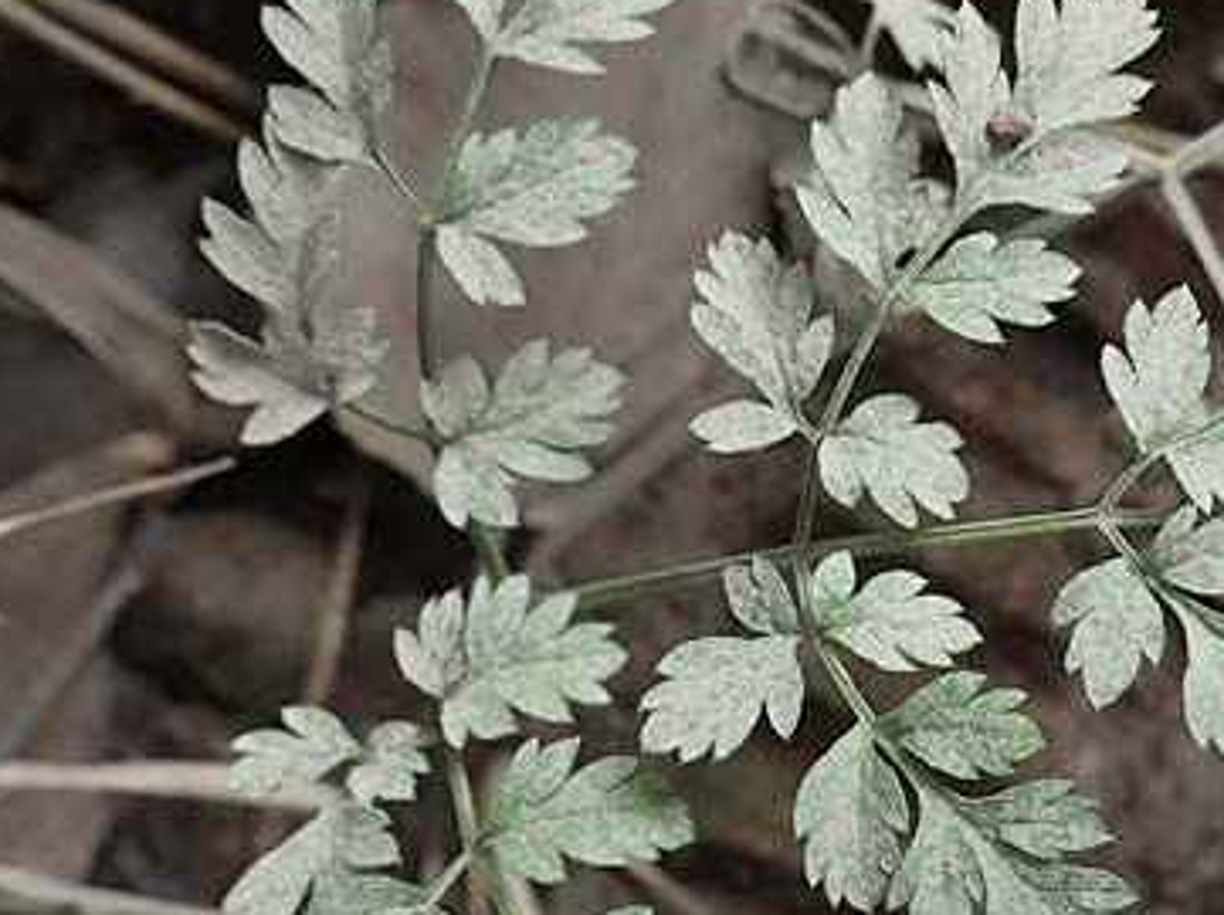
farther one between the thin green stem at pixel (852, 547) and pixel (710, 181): pixel (710, 181)
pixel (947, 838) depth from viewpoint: 19 cm
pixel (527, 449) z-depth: 20 cm
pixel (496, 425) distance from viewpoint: 20 cm
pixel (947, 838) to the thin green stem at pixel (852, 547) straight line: 2 cm
